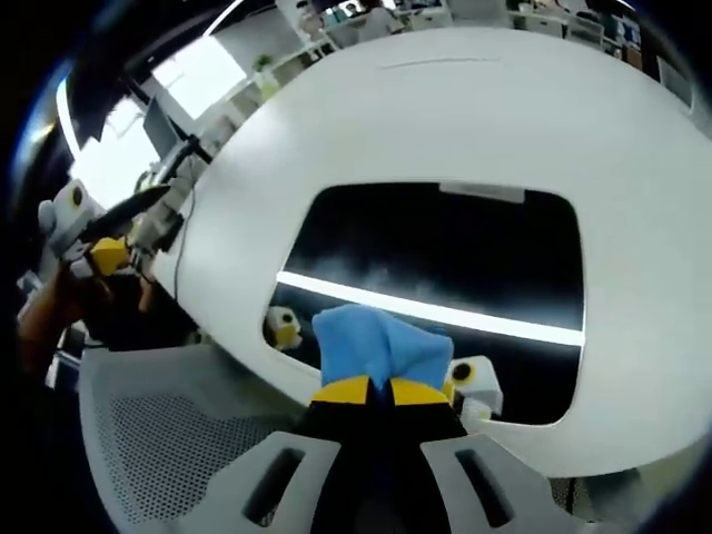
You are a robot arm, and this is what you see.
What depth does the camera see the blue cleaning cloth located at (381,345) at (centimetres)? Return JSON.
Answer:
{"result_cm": 11.2}
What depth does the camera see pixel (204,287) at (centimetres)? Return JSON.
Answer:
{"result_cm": 25.5}
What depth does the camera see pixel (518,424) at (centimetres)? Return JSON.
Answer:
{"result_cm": 8.7}
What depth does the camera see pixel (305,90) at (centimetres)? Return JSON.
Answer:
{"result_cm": 48.5}
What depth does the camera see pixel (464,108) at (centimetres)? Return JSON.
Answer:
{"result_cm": 21.1}
